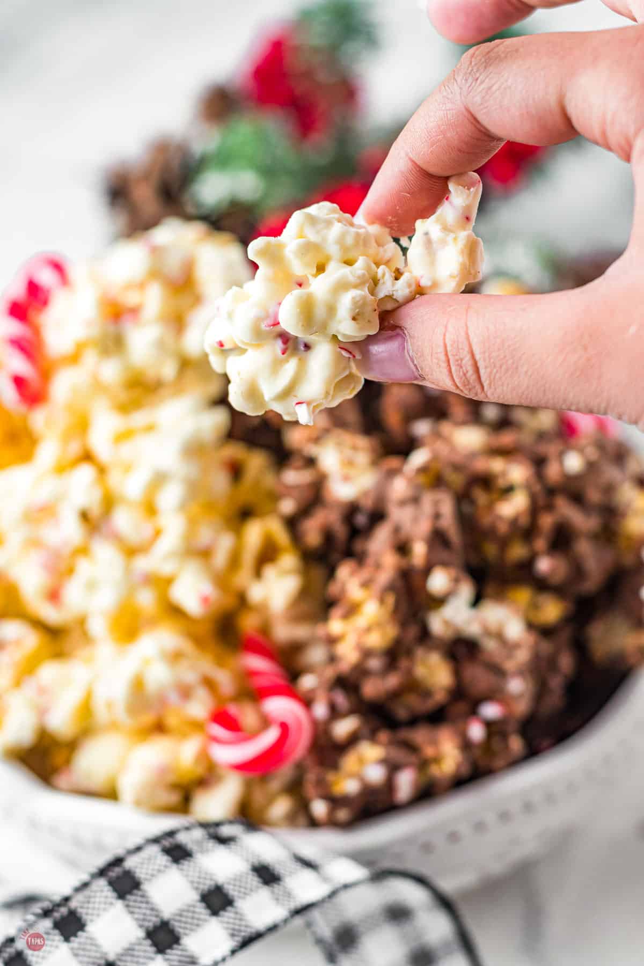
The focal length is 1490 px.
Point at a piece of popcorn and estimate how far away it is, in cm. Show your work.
Pixel: (330, 301)
Edge pixels: (228, 375), (479, 195)
Size in the image = √((479 − 228)² + (375 − 195)²) = 309 px
True size ≈ 6.3 cm
Depth = focal length × true size / size in the image = 1490 × 6.3 / 309 = 30.4 cm
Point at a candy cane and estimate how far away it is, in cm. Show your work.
Pixel: (276, 711)
Edge pixels: (255, 774), (266, 641)
Size in the image = √((266 − 255)² + (774 − 641)²) = 133 px
True size ≈ 3.6 cm
Depth = focal length × true size / size in the image = 1490 × 3.6 / 133 = 40.3 cm
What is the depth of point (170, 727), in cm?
42.6
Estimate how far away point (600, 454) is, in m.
0.427
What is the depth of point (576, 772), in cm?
41.7
